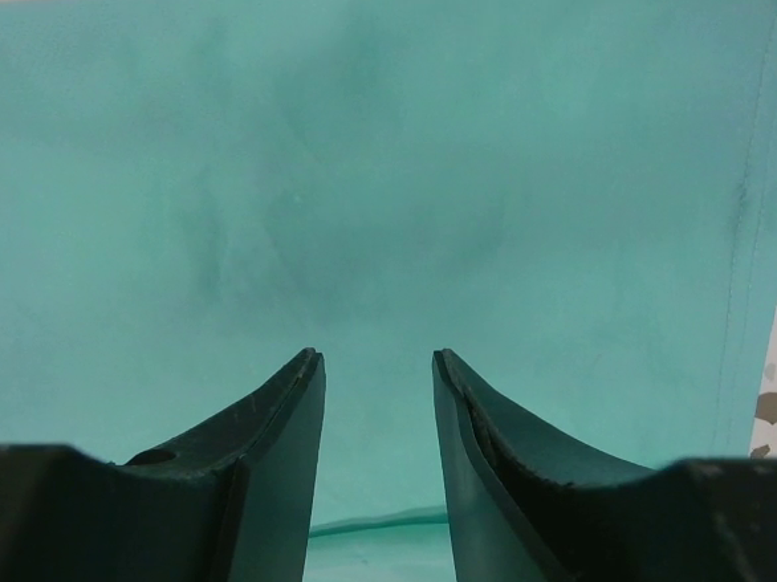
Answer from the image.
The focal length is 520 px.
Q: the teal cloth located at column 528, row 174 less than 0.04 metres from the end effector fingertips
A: no
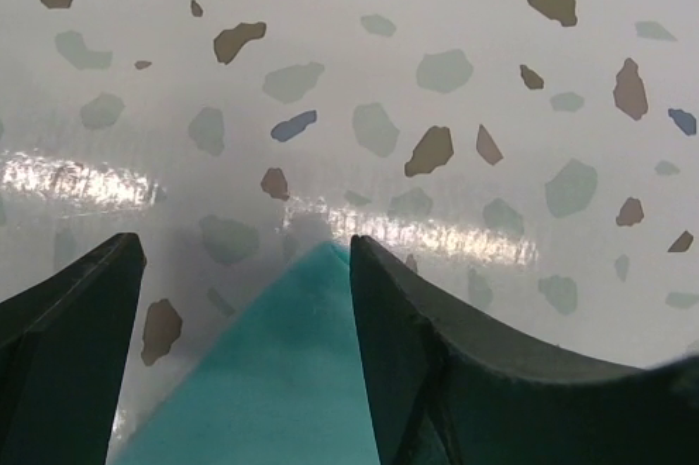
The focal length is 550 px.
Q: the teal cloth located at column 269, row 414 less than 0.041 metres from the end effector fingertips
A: no
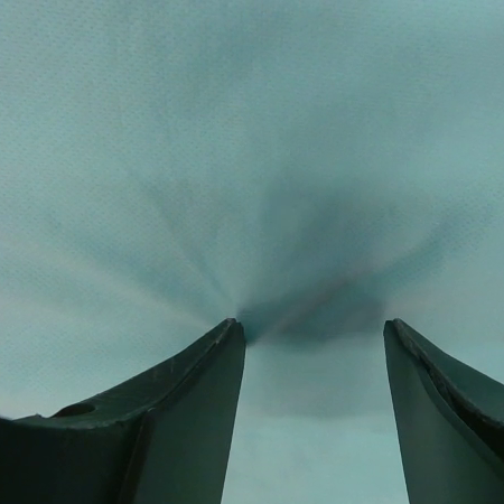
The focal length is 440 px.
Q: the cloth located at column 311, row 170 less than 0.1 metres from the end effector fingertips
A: yes
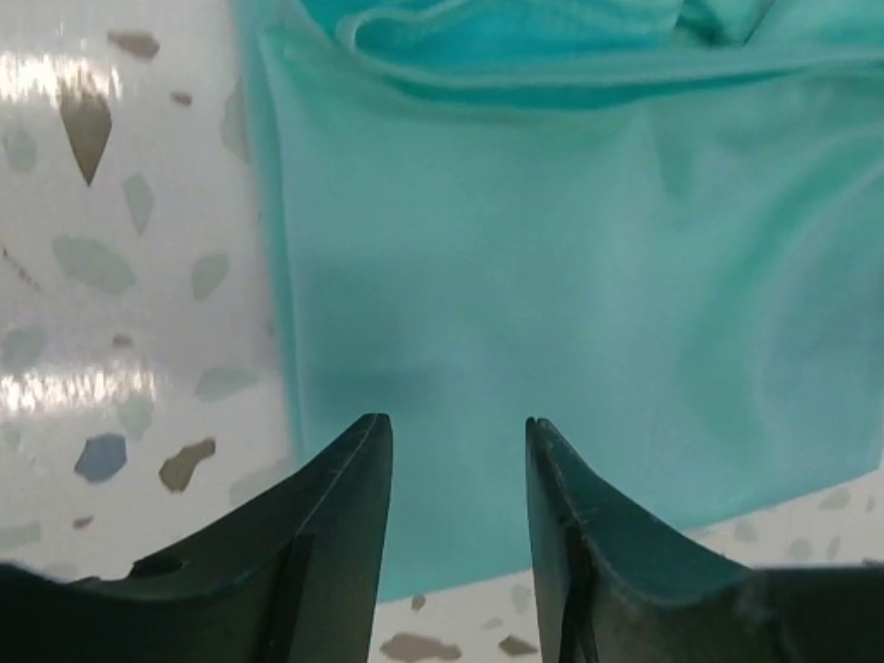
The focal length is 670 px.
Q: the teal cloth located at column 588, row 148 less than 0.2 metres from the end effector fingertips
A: yes
